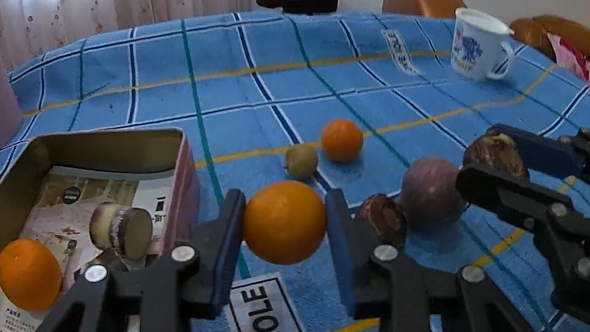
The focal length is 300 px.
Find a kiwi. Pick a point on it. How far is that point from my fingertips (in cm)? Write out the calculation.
Where the fingertips would meet: pixel (284, 200), depth ≈ 13.1 cm
Kiwi: pixel (301, 162), depth ≈ 21.8 cm
Ahead = object depth − fingertip depth = 21.8 − 13.1 = 8.7 cm
Right of the fingertips ≈ 1.2 cm
Down from the fingertips ≈ -0.5 cm
Distance = √(ahead² + right² + down²) = √(8.7² + 1.2² + (-0.5)²) = 8.8 cm
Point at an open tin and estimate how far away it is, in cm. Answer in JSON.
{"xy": [185, 165], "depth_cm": 18.0}
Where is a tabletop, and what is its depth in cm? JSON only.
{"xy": [245, 92], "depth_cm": 34.0}
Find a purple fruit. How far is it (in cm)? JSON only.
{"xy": [432, 196], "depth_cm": 15.9}
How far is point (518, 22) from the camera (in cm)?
190.6
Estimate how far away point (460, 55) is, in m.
0.41
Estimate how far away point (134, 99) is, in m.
0.32
